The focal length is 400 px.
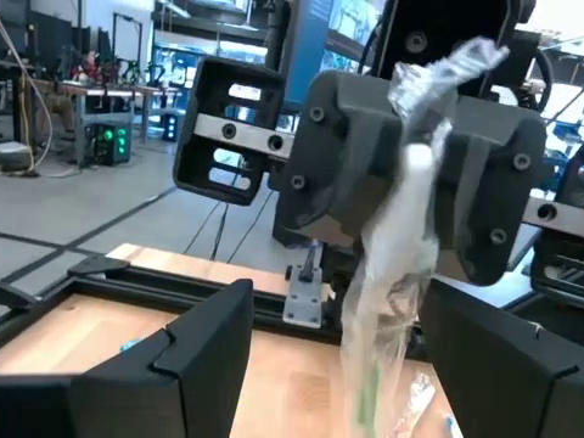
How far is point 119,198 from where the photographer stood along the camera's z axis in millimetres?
3504

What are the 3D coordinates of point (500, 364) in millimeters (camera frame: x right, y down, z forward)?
(38, 26, 70)

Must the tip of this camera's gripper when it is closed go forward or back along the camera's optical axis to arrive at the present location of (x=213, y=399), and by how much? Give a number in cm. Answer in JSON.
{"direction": "back", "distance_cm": 3.5}

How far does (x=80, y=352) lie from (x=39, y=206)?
312.5 centimetres

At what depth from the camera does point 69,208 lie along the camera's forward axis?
3100 millimetres

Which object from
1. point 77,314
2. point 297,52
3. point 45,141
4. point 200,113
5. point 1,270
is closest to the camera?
point 200,113

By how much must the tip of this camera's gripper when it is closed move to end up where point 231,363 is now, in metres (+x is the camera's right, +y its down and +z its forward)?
(-0.025, 0.011, -0.024)

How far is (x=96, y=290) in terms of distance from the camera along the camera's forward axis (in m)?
0.517

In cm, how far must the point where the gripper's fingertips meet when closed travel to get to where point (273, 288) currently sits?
50.9

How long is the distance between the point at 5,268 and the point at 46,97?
2492mm

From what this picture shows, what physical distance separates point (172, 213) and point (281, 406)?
3.129 metres

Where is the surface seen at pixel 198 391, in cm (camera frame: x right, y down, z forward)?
(-1.6, 2.9, 6.6)

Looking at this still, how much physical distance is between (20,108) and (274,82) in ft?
15.241

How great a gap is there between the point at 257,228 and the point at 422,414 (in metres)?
2.882

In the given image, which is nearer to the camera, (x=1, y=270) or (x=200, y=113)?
(x=200, y=113)

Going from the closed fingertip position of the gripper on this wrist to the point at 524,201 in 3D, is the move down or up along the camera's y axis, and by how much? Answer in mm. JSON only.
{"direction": "up", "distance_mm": 26}

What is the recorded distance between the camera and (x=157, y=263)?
62.5 cm

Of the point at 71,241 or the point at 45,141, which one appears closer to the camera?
the point at 71,241

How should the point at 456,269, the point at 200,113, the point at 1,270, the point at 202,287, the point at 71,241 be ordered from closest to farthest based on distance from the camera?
the point at 456,269 → the point at 200,113 → the point at 202,287 → the point at 1,270 → the point at 71,241

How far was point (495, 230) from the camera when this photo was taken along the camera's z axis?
124mm

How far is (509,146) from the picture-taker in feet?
0.400

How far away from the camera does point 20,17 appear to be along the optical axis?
368.3 cm

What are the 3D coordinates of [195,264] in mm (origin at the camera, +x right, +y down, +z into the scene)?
(-158, 75, 648)

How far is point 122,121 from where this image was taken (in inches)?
178.86

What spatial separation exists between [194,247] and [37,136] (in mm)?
2493

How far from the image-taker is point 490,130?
0.387 ft

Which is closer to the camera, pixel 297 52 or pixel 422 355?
pixel 422 355
